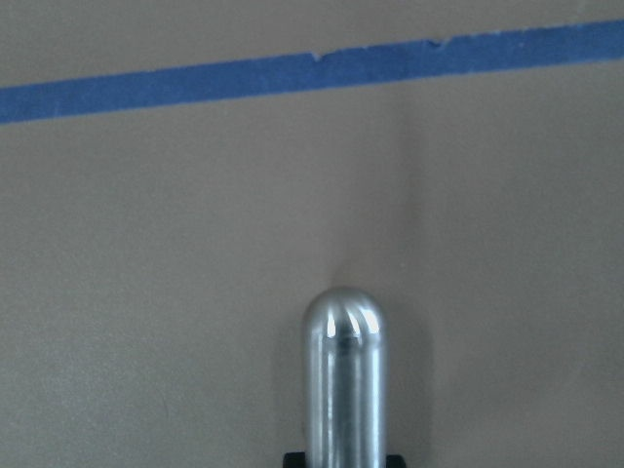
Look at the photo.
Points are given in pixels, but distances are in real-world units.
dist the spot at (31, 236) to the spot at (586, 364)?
Straight-line distance, the spot at (31, 236) to the spot at (586, 364): 17.9 cm.

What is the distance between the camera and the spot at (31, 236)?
Seen from the camera, the spot at (31, 236) lies at a depth of 14.0 cm.

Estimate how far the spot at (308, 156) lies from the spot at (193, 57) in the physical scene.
In the real scene, the spot at (193, 57) and the spot at (308, 156) are separated by 4.1 cm, point to point.

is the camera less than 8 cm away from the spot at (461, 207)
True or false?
False.

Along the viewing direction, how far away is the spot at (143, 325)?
The distance between the lens and the spot at (143, 325) is 14.7 cm.

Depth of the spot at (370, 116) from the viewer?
Along the camera's viewing axis, the spot at (370, 116) is 12.7 cm out.

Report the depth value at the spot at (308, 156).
The depth of the spot at (308, 156) is 13.0 cm.

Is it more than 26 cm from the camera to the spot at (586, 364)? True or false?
False.

